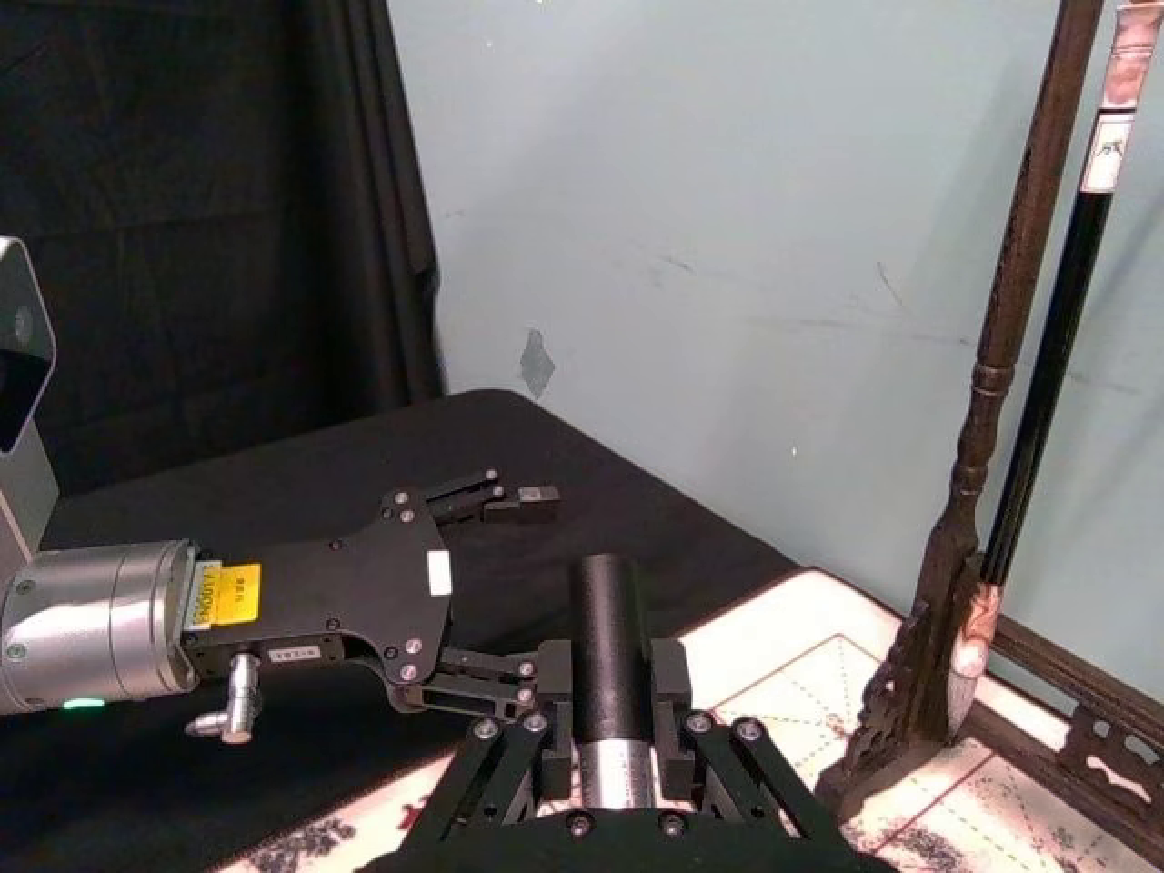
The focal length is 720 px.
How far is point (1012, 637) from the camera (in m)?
0.277
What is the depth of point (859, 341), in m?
0.426
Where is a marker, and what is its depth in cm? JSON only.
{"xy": [612, 628], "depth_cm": 15.9}
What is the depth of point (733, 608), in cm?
44.5
